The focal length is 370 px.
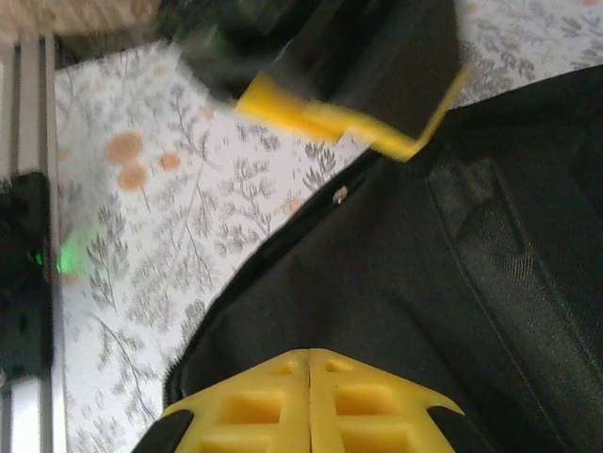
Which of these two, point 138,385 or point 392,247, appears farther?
point 138,385

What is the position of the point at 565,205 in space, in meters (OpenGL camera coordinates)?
(0.123, 0.010, -0.171)

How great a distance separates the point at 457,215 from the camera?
0.634 ft

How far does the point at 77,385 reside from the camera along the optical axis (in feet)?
0.902

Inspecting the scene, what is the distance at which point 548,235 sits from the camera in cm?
16.6

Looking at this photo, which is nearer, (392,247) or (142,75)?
(392,247)

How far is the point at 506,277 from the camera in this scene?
0.568 feet

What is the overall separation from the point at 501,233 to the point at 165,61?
1.323 ft

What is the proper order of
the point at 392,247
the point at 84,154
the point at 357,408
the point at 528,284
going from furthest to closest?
the point at 84,154
the point at 392,247
the point at 528,284
the point at 357,408

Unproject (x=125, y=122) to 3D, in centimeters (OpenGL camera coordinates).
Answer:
(-18.9, 11.0, -38.6)

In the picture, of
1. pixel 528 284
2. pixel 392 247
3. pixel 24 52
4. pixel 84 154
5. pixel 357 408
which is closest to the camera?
pixel 357 408

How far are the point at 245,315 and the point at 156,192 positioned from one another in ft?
0.697

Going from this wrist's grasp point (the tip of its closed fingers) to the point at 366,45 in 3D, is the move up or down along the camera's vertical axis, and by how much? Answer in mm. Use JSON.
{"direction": "up", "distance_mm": 87}

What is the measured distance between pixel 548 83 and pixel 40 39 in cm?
55.3

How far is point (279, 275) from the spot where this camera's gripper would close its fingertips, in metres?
0.094

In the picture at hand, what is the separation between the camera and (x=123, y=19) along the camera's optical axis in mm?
473

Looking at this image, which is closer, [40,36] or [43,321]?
[43,321]

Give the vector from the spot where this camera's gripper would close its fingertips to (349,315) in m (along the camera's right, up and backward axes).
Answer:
(0.022, -0.011, -0.097)

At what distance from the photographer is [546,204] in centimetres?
17.2

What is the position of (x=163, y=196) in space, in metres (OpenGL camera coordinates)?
(-0.131, 0.027, -0.342)

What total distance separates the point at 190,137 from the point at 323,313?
25.9 centimetres

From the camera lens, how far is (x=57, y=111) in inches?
15.76

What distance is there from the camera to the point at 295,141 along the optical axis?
36.0 cm

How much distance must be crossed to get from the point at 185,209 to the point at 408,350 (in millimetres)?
234

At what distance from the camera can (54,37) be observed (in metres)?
0.458

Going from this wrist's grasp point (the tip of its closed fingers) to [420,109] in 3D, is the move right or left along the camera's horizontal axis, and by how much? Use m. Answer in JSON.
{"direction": "right", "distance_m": 0.036}

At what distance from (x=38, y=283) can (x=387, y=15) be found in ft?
1.093
